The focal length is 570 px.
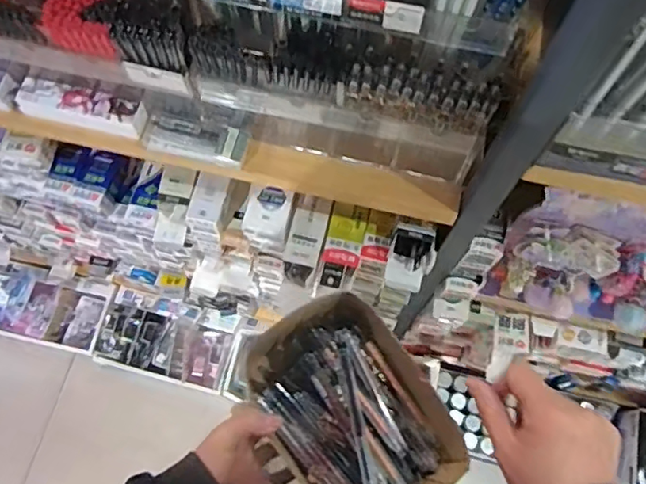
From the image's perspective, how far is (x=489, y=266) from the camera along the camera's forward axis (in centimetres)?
77.7

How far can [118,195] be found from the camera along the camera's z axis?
0.84 m

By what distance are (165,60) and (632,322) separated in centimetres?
68.6

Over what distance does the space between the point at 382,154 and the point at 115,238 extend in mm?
600

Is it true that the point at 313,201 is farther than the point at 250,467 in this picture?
Yes

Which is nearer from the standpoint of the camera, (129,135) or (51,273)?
(129,135)

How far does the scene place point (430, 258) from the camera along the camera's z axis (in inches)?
27.74

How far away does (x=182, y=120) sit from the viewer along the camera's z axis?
63.6cm

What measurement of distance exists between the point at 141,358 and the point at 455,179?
3.309ft

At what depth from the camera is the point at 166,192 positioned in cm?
74.8

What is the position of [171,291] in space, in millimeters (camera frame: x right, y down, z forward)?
(-322, 104, 1202)

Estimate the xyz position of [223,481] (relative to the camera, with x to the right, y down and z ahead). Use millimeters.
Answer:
(-80, 190, 462)

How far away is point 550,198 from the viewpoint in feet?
2.09

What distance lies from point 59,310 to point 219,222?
0.82 metres

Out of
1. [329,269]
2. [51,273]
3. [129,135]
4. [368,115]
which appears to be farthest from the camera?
[51,273]

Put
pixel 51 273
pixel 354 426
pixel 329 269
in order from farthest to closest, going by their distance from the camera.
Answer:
pixel 51 273
pixel 329 269
pixel 354 426

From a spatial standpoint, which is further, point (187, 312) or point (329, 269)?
point (187, 312)

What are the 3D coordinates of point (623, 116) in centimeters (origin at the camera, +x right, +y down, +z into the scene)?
(22.6, -9.6, 43.9)

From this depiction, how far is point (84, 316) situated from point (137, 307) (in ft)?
0.44

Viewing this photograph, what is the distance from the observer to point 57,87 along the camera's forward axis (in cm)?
63.7

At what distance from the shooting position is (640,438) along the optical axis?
4.094ft

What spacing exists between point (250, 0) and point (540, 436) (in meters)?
0.41

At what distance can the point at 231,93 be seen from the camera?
567mm
